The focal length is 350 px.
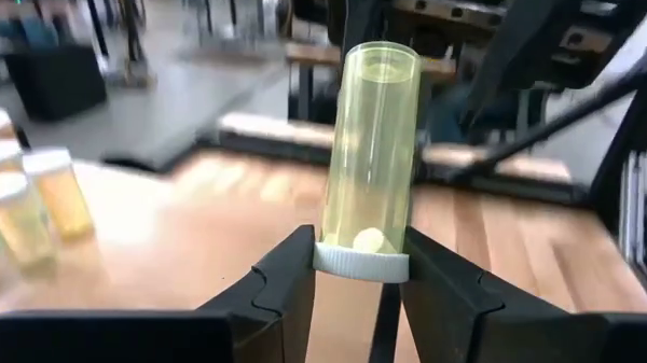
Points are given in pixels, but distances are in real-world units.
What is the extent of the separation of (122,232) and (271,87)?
369.1cm

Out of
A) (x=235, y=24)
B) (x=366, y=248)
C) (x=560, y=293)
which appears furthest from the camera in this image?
(x=235, y=24)

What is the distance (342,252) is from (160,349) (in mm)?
56

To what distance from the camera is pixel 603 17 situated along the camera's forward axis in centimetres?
16.6

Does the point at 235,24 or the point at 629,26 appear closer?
the point at 629,26

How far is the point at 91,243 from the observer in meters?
0.259

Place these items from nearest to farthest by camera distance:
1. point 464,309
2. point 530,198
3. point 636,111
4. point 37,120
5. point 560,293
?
point 464,309 → point 560,293 → point 636,111 → point 530,198 → point 37,120

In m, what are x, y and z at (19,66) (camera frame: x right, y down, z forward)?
(-2.188, -0.833, 2.539)

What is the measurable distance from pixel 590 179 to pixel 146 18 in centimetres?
634.6

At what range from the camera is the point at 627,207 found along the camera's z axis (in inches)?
19.50

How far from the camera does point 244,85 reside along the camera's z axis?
3.834m

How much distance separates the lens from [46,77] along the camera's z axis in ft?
8.587

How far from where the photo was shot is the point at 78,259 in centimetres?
24.6

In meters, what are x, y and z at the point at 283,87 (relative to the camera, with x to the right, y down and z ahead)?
(-0.435, -1.016, 3.792)

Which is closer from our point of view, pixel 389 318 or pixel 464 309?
pixel 464 309

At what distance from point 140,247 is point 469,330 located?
255 millimetres

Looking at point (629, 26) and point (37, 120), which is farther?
point (37, 120)

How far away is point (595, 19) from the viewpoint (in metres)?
0.167

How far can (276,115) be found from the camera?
3.142 meters

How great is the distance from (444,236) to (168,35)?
5.903 metres

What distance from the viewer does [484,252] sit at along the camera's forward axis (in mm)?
476

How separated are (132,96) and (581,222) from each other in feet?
12.536

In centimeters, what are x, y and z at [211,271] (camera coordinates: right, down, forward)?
(-7.6, 6.2, 24.0)
